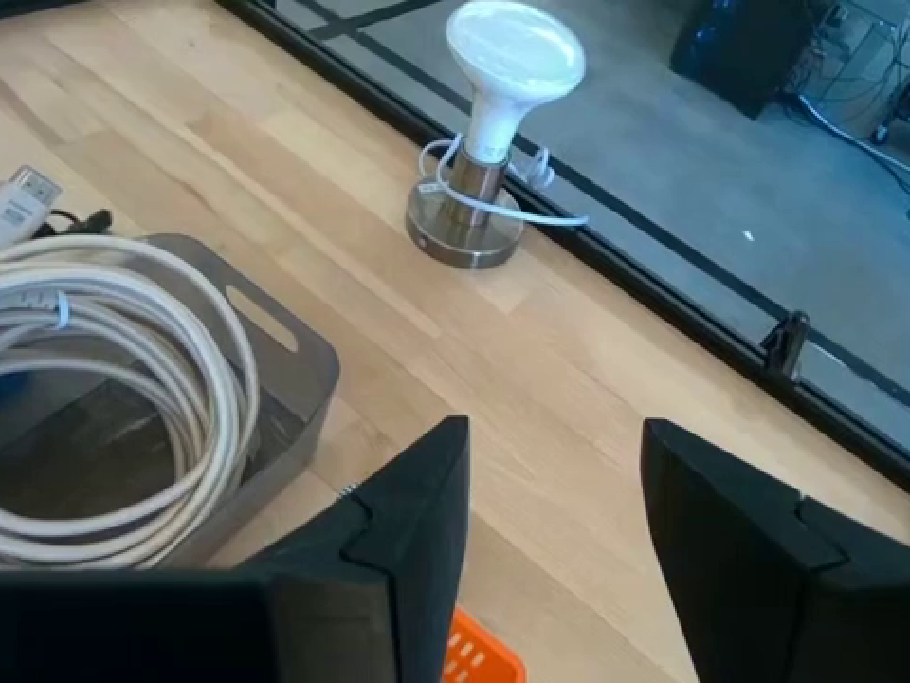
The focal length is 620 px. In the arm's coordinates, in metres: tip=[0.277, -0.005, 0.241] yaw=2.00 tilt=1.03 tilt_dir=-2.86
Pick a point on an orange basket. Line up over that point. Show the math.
Orange basket: pixel (471, 655)
Spot straight below the gripper: (406, 682)
Gap right in the image ≈ 0.022 m
Gap up in the image ≈ 0.003 m
Image right, in the arm's axes = (cos(yaw), sin(yaw)) = (cos(2.00), sin(2.00)) = (-0.416, 0.909)
Image up, in the arm's axes = (-sin(yaw), cos(yaw)) = (-0.909, -0.416)
Move = gap right × image right + gap up × image up = 0.022 × (-0.416, 0.909) + 0.003 × (-0.909, -0.416) = (-0.012, 0.019) m
New position = tip + move = (0.277, -0.005) + (-0.012, 0.019) = (0.265, 0.014) m
Length of the move = √((-0.012)² + 0.019²) = 0.022 m
Lined up before moving (within 0.02 m)? 0.022 ≥ 0.02, so no
